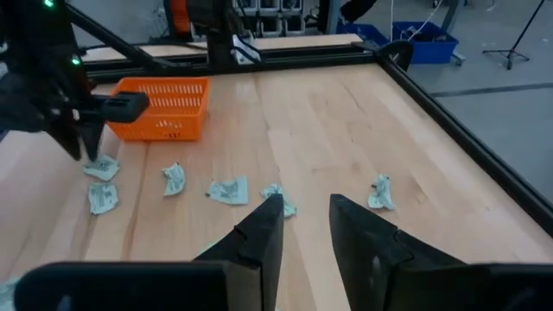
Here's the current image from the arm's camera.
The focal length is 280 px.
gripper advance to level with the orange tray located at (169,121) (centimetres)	30.9
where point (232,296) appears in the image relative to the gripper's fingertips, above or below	below
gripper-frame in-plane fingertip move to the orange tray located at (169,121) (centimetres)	17.2 to the left, 3.7 down
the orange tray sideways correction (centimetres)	17.2 to the left
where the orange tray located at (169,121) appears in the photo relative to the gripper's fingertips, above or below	above
